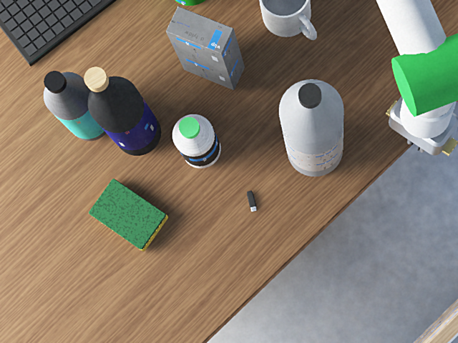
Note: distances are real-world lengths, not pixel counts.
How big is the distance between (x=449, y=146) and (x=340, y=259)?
102.6cm

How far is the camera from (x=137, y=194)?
1.604 m

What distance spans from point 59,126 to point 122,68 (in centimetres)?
14.0

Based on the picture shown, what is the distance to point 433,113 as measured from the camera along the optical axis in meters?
1.240

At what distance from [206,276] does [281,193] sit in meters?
0.175

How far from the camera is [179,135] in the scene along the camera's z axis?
1521 mm

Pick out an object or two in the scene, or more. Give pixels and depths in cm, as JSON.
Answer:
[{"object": "mug", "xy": [289, 22], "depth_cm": 159.7}]

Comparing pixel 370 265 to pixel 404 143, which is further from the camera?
pixel 370 265

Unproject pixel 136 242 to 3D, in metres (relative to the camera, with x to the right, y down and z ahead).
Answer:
(-0.144, 0.111, 1.588)

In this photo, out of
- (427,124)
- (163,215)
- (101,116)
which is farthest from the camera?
(163,215)

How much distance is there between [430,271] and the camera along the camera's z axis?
233.4cm

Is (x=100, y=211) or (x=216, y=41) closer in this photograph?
(x=216, y=41)

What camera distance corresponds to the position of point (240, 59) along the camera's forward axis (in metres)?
1.605

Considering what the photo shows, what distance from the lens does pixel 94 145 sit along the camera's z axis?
5.433 ft

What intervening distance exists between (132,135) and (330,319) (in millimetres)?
973

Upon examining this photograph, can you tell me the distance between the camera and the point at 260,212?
160.5 cm

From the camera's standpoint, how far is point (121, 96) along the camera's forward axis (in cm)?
143.0

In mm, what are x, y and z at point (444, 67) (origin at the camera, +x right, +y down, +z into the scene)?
(244, -118, 1159)
